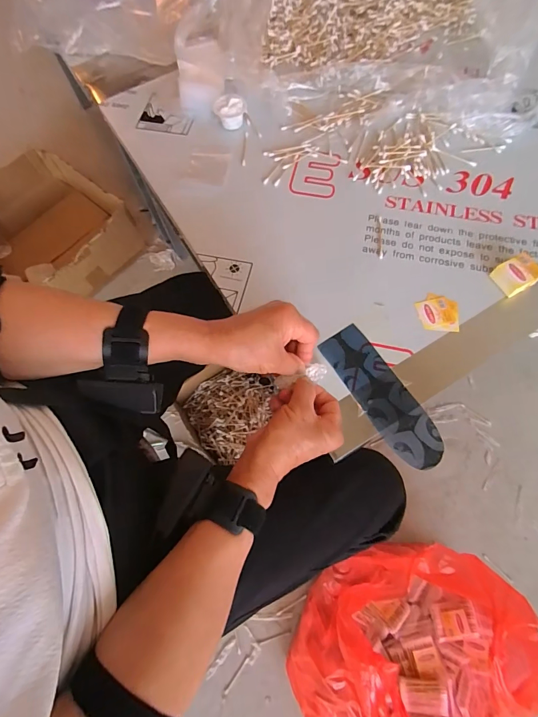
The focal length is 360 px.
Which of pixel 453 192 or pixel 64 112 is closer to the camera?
pixel 453 192

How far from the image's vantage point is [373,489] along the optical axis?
446 millimetres

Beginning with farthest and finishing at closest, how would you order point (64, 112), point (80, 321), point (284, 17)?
point (64, 112) → point (284, 17) → point (80, 321)

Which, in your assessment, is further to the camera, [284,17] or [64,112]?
[64,112]

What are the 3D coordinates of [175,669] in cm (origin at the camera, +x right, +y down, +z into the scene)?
(-6.0, 19.9, 22.9)

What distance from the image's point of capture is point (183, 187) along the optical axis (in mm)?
571

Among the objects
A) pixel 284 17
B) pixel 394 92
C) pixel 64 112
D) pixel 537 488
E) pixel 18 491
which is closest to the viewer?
pixel 18 491

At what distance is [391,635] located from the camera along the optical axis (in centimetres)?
61.9

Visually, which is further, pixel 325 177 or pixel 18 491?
pixel 325 177

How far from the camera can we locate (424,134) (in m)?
0.57

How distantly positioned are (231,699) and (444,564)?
0.49 metres

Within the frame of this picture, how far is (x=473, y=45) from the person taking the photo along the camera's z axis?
0.65 meters

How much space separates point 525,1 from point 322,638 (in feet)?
3.43

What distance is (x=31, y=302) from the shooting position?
0.28 m

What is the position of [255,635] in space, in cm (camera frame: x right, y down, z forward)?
(-2.6, 56.2, 72.6)

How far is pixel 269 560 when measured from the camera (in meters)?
0.36

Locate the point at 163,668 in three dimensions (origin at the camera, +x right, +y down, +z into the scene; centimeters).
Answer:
(-6.7, 19.7, 22.8)

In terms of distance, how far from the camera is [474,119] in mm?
557

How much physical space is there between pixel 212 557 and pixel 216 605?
3.3cm

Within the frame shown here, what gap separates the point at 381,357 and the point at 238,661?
68.3cm

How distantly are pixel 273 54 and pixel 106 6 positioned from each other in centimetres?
36.2

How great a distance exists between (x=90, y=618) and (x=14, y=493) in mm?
135

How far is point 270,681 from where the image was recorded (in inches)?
27.03
